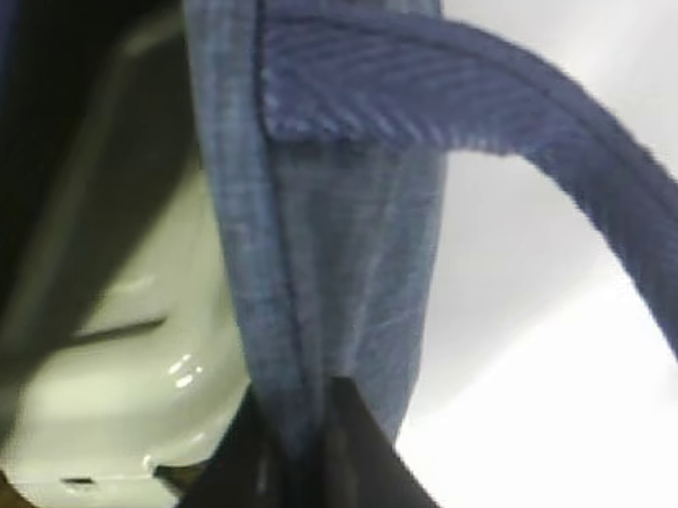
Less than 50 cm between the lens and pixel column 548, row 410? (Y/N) Y
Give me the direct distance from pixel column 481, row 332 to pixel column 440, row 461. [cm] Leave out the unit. 5
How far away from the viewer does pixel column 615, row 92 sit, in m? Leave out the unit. 0.26
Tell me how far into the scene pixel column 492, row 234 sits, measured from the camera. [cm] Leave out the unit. 27
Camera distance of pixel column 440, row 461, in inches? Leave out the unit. 11
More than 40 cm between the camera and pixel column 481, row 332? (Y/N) N
